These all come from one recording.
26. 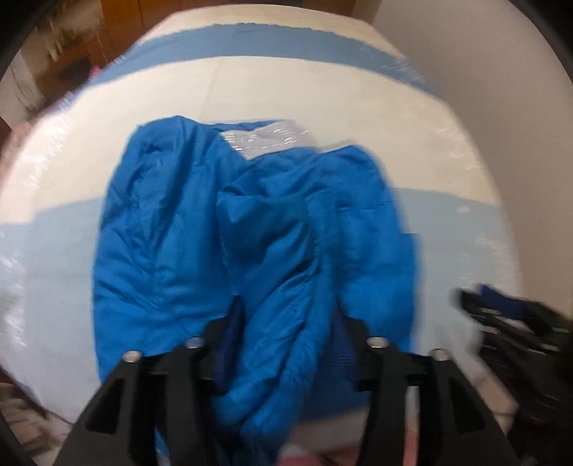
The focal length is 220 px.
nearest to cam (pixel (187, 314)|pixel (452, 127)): Pixel (187, 314).
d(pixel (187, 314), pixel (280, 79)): 378 mm.
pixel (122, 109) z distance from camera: 244 mm.
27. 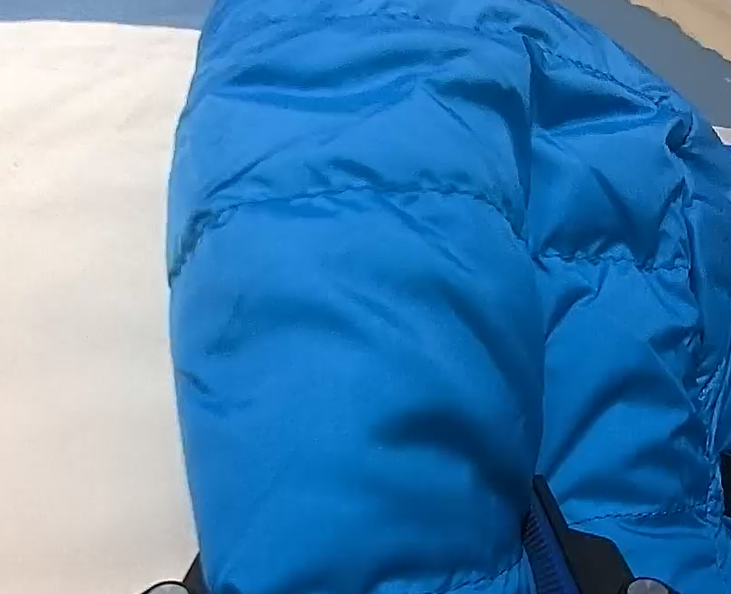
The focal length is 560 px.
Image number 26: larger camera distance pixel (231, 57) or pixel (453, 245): Pixel (231, 57).
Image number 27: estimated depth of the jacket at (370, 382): 84 mm.
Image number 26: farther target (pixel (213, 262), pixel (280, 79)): Pixel (280, 79).
